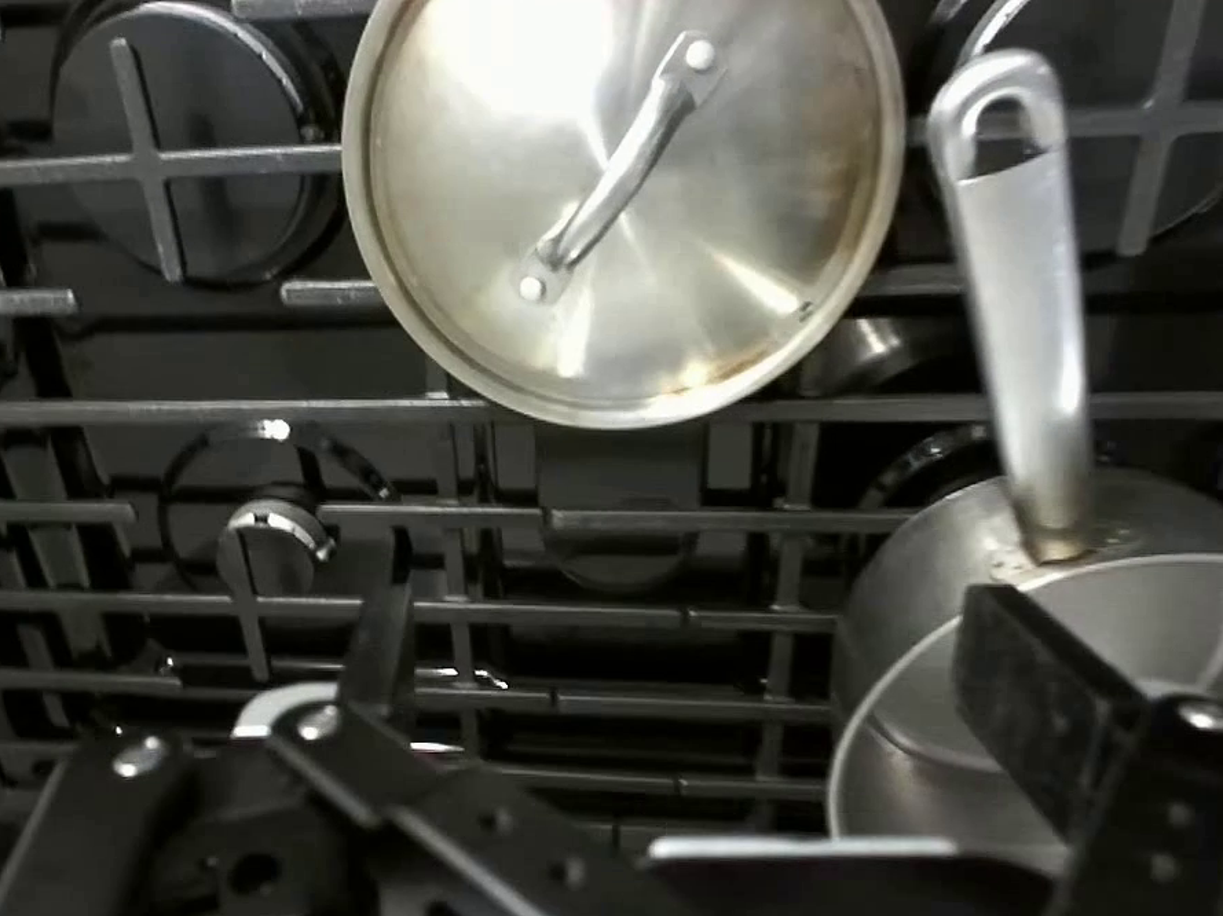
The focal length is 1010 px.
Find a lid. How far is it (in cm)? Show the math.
Position in the image: (713, 260)
Edge pixels: (351, 215), (892, 215)
Apparent size = 892 - 351 = 541 px
Real size ≈ 19.1 cm
Depth = focal length × real size / apparent size = 1010 × 19.1 / 541 = 35.7 cm
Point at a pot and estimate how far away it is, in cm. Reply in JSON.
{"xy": [930, 576], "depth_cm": 34.2}
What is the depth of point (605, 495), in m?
0.438
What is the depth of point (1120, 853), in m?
0.086
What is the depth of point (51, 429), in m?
0.470
